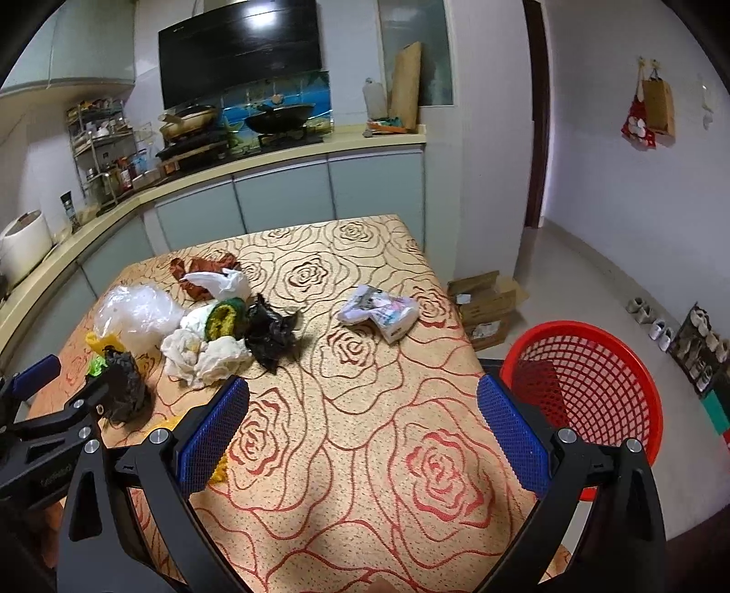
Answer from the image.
Estimate how far from the lens point 205,111 is. Roughly is fine.

Around 861 mm

How far is point 294,137 from where the picture was taken? Roughly is fine.

Around 1087 mm

Distance, point 294,137 to point 362,312? Roughly is fine.

Around 1151 mm

If I'm looking through this camera, how far away is point 362,312? Roughly is fine.

Around 254 mm

Which lies at the greater depth: point 285,353 or point 593,278?

Point 593,278

